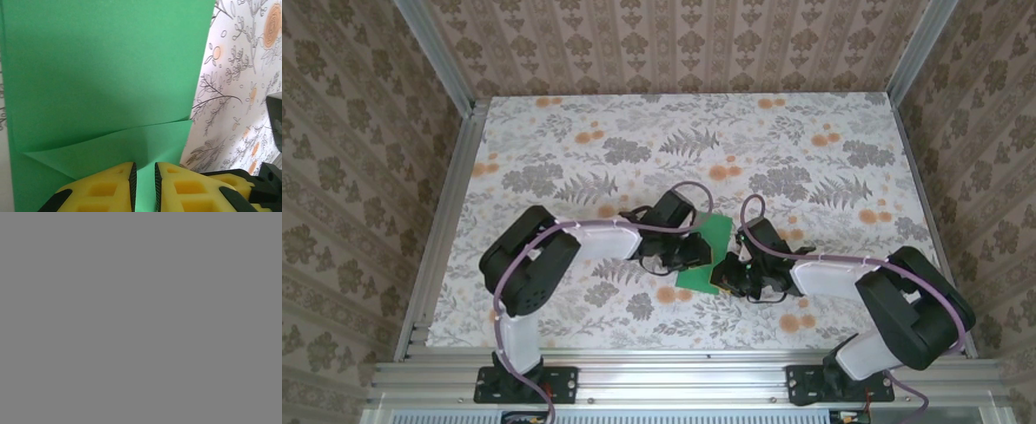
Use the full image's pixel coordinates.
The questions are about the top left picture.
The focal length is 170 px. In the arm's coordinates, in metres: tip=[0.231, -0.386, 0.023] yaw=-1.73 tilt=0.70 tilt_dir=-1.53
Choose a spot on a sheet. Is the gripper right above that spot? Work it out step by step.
Sheet: pixel (106, 66)
Going straight down, the gripper lands at: (141, 165)
Offset right in the picture ≈ -0.016 m
Offset up in the picture ≈ 0.055 m
Picture right, in the arm's axes = (cos(yaw), sin(yaw)) = (cos(-1.73), sin(-1.73)) = (-0.159, -0.987)
Picture up, in the arm's axes = (-sin(yaw), cos(yaw)) = (0.987, -0.159)
Move = offset right · picture right + offset up · picture up = -0.016 · (-0.159, -0.987) + 0.055 · (0.987, -0.159) = (0.057, 0.007) m
Target = tip + move = (0.231, -0.386) + (0.057, 0.007) = (0.288, -0.379) m
Distance to move = √(0.057² + 0.007²) = 0.057 m
Lined up (within 0.02 m)? 0.057 ≥ 0.02, so no
